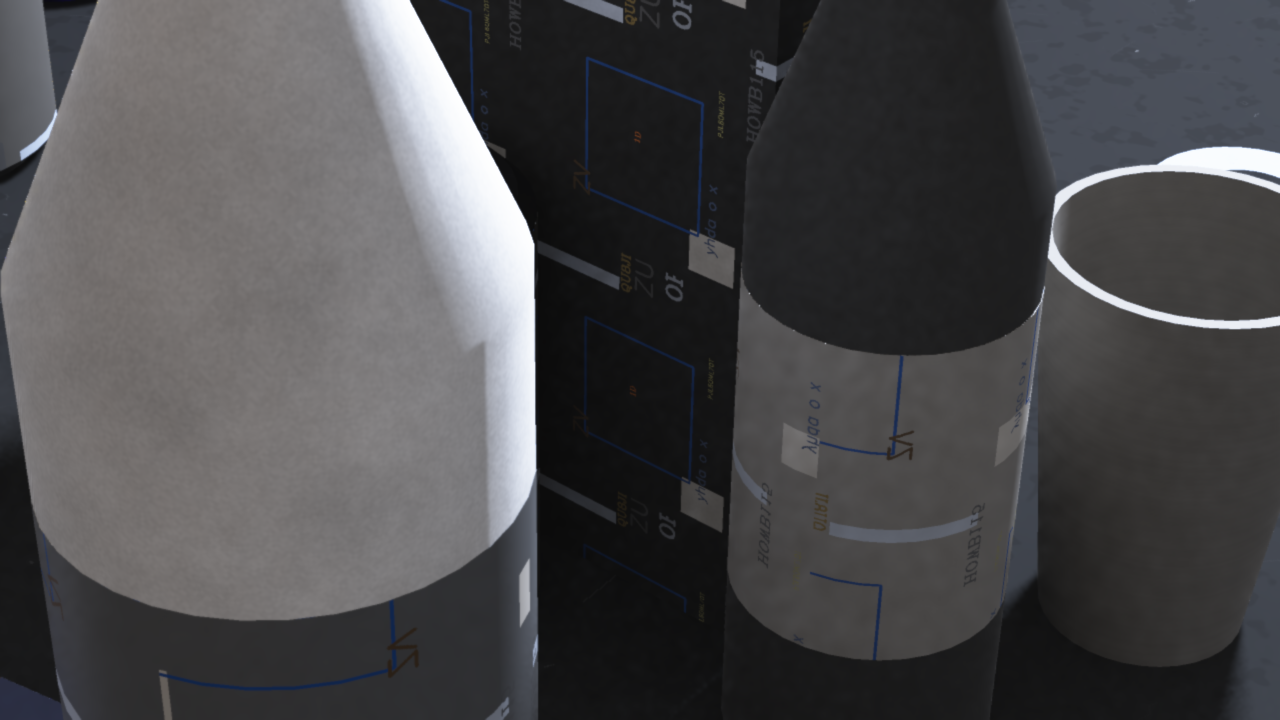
Q1. Give an estimate of the distance between pixel (x=533, y=624) and the cup at (x=1158, y=409). Use a full sentence.
A1. The straight-line distance between pixel (x=533, y=624) and the cup at (x=1158, y=409) is 0.187 m.

Q2. Is the cup at (x=1158, y=409) nearer than 0.8 m to the camera or not? (Y/N)
A2. Y.

Q3. Need to know the nearer one: pixel (x=533, y=624) or pixel (x=1239, y=416). Use a full sentence.
A3. Comparing pixel (x=533, y=624) with pixel (x=1239, y=416), the nearer to the camera is pixel (x=533, y=624).

Q4. How far would I have to move to get from pixel (x=1239, y=416) to pixel (x=1208, y=274) in a straight line? Use a full sentence.
A4. The distance of pixel (x=1239, y=416) from pixel (x=1208, y=274) is about 0.058 m.

Q5. How far is pixel (x=1231, y=149) from where the picture was taken? Use a full sentence.
A5. Looking through the camera, pixel (x=1231, y=149) is about 0.737 m away.

Q6. Pixel (x=52, y=689) — depth? Use a full sentence.
A6. The camera is separated from pixel (x=52, y=689) by 0.555 m.

Q7. Now determine: pixel (x=86, y=386) or pixel (x=721, y=583), which is farther from the camera? Use a full sentence.
A7. Comparing pixel (x=86, y=386) with pixel (x=721, y=583), the object at greater depth is pixel (x=721, y=583).

Q8. Depth to pixel (x=1208, y=274), please. Use a full sentence.
A8. The depth at pixel (x=1208, y=274) is 0.569 m.

